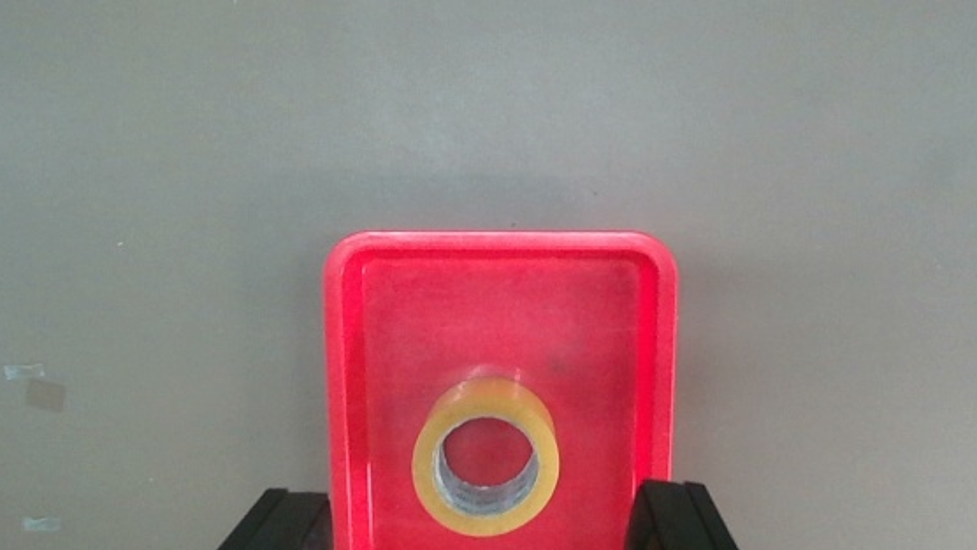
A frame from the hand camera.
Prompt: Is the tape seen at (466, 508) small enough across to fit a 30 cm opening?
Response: yes

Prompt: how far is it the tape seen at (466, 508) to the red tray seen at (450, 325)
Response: about 14.1 cm

